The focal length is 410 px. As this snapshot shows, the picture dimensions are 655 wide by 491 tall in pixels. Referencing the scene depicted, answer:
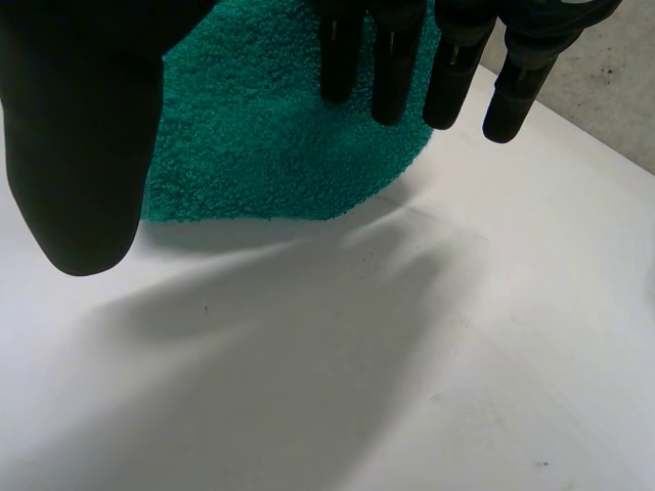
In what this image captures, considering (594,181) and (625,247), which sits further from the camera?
(594,181)

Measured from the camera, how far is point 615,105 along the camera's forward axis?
1.827ft

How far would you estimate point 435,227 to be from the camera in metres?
0.235

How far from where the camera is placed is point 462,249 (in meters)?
0.229

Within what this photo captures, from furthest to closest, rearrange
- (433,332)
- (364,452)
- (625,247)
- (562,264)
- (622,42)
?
(622,42) > (625,247) > (562,264) > (433,332) > (364,452)

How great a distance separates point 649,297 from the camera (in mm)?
270

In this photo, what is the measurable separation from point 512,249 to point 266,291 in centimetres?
16.7

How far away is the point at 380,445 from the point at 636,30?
64.7 cm

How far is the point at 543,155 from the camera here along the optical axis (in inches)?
16.10

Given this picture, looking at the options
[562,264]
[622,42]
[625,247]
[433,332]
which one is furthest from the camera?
[622,42]

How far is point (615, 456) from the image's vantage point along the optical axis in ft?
0.529

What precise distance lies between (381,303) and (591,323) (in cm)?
13.3

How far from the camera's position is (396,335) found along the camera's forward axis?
16.6 cm

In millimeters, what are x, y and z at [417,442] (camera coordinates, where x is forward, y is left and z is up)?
(135, -31, -67)

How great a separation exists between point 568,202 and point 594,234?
1.60 inches

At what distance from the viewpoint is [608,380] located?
193mm

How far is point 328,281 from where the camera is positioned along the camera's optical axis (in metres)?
0.173

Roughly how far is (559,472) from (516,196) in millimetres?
210

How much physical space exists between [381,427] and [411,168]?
0.186m

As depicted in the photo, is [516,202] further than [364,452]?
Yes

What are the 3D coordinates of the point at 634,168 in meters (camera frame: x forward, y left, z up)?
(0.533, -0.414, 0.099)

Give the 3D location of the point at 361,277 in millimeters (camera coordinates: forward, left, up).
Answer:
(183, -17, -16)

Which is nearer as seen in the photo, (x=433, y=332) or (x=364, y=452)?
(x=364, y=452)
